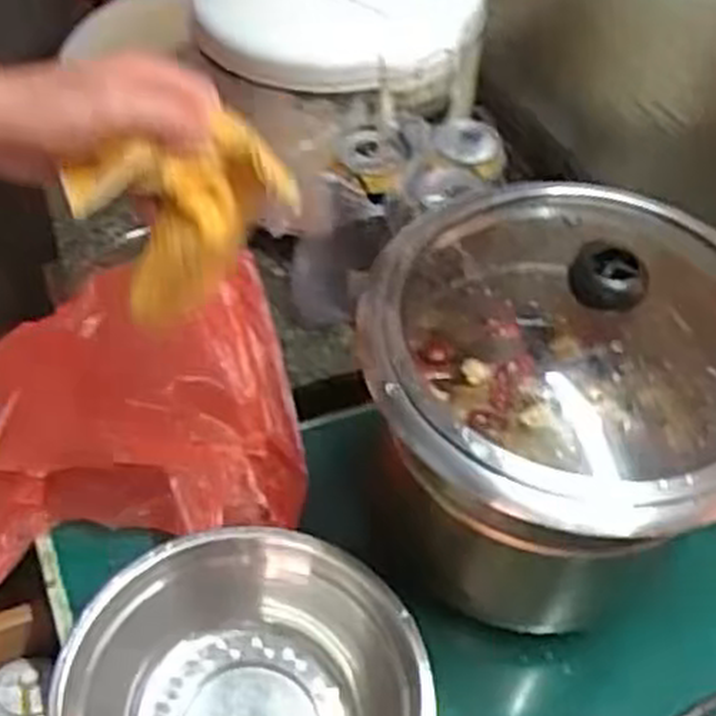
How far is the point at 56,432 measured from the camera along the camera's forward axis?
690mm

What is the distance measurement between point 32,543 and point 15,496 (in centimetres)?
3.8

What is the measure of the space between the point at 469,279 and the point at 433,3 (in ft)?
0.866

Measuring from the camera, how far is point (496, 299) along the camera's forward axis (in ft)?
2.307

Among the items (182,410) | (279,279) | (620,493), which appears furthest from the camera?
(279,279)

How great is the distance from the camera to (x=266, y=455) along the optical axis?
29.81 inches

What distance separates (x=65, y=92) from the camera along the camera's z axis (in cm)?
48.3

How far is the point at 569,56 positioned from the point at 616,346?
0.534 m

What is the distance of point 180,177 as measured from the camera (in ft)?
1.677

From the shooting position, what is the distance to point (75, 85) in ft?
1.578

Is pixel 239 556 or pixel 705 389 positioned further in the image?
pixel 239 556

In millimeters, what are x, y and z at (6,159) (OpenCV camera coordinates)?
(-183, -103, 490)

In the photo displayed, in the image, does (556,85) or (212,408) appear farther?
(556,85)

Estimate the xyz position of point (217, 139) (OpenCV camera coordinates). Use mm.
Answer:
(-77, -120, 524)

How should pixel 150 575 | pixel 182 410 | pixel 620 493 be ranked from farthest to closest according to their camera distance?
pixel 182 410 → pixel 150 575 → pixel 620 493

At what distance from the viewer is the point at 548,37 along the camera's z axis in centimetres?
101.4

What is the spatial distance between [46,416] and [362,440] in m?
0.254

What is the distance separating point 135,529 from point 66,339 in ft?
0.561

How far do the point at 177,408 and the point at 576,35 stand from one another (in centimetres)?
56.5

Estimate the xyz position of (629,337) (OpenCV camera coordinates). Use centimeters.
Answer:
(15.6, -1.1, 55.4)

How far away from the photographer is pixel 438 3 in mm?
808

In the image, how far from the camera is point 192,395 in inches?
29.06

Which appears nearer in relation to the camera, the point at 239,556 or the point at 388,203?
the point at 239,556
